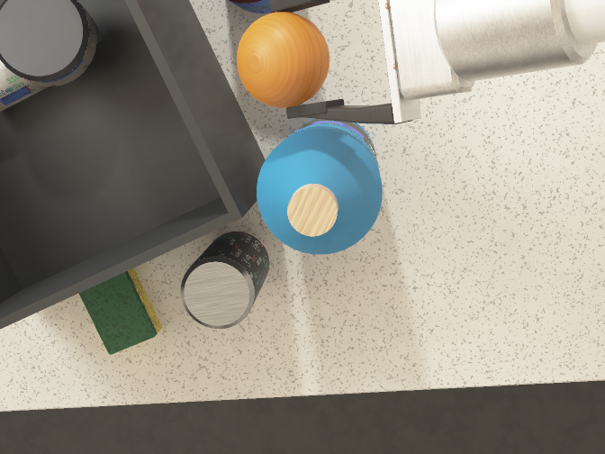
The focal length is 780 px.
Prompt: Determine whether the bottle @ x=320, y=187 is positioned at a distance of less than 20cm from the camera.
Response: No.

Prompt: Where along the depth axis is the spot at x=67, y=257, counting from the camera? A rough figure will do. Reply in plain English.
Response: In camera coordinates, the spot at x=67, y=257 has a depth of 81cm.

Prompt: The can @ x=44, y=40: more than 130cm from the lens or not?
Response: No.

Prompt: Given 50cm, is the spot at x=529, y=78 nearer the camera than that?
Response: No.

Prompt: How much distance separates the camera from the spot at x=227, y=69? A rough figure will do. Reply in plain English.
Response: In camera coordinates, the spot at x=227, y=69 has a depth of 76cm.

